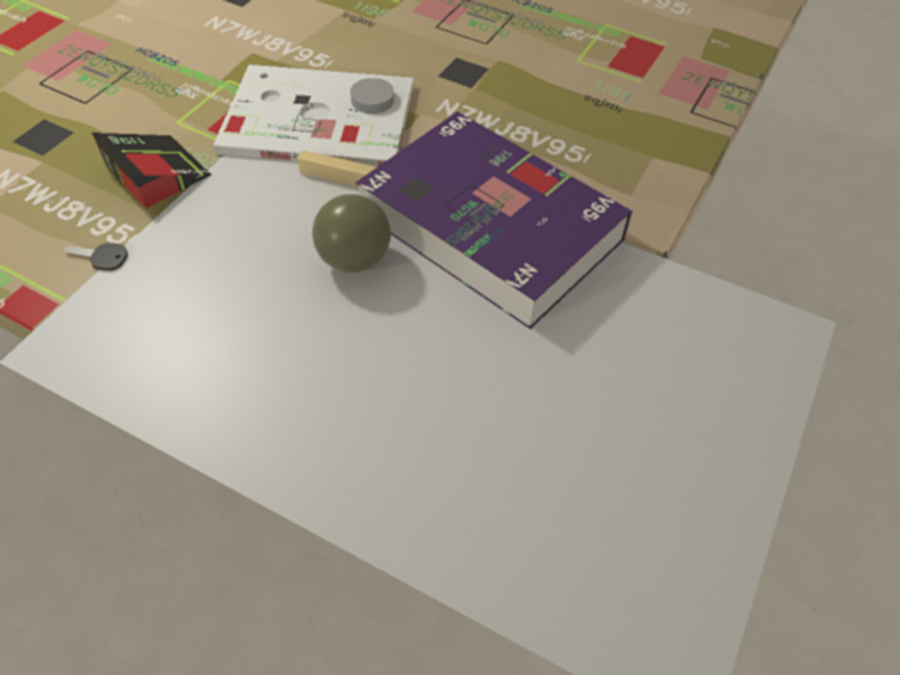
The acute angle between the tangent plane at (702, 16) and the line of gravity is 90°.
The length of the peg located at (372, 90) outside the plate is 0.010 meters.
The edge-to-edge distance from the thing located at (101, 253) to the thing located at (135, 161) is 0.043 meters.
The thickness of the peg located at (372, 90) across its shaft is 0.038 meters.
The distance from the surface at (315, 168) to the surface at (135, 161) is 0.138 meters.
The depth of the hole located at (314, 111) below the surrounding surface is 0.005 meters.
